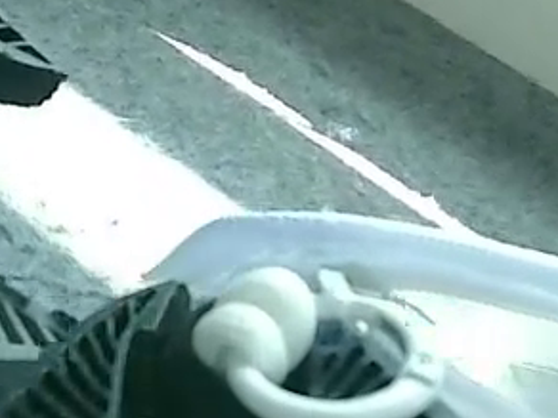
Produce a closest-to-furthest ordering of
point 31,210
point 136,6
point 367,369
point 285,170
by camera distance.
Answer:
point 367,369
point 31,210
point 285,170
point 136,6

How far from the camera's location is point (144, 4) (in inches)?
17.94

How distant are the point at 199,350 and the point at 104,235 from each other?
0.819ft

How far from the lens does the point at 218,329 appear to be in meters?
0.102

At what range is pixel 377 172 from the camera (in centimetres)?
42.7

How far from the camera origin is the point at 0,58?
155 mm

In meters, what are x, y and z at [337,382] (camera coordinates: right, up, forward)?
(0.007, -0.020, 0.102)

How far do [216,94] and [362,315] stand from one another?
1.068ft

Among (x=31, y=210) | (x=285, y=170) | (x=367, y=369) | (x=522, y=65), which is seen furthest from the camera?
(x=522, y=65)

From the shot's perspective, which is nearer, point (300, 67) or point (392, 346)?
point (392, 346)

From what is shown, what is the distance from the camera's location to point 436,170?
0.443 meters

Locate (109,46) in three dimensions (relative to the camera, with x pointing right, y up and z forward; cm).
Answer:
(-8.4, 8.1, 42.5)

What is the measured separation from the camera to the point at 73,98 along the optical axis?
15.43 inches

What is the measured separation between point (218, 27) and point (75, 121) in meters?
0.116

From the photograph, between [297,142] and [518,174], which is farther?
[518,174]

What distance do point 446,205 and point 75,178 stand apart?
18.1cm

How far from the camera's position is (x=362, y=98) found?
1.524 ft

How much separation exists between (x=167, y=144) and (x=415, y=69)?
17.8cm

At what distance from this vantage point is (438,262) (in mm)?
129

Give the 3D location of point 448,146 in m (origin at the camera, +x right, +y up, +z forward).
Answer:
(0.091, 0.034, 0.461)

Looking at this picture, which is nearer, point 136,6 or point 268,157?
point 268,157

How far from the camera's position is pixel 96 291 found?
1.078ft

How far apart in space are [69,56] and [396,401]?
1.140 feet
